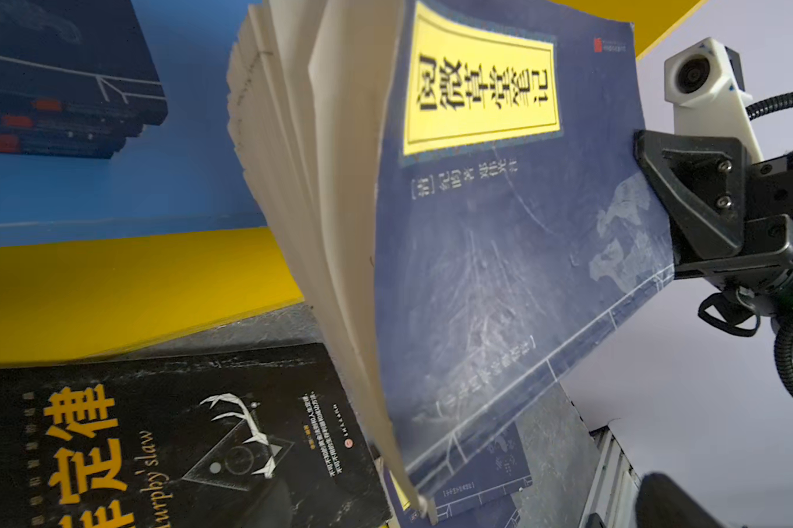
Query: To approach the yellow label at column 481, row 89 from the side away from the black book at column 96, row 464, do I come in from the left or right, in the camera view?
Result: right
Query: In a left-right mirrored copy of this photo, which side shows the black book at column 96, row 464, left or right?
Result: right
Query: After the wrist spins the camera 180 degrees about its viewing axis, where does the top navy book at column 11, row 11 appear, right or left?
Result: right
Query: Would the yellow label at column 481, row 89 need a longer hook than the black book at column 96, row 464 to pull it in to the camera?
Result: no
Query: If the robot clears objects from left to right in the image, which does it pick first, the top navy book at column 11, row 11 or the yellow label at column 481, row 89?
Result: the top navy book
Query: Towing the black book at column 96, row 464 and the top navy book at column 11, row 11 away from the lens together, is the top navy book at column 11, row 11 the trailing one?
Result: yes
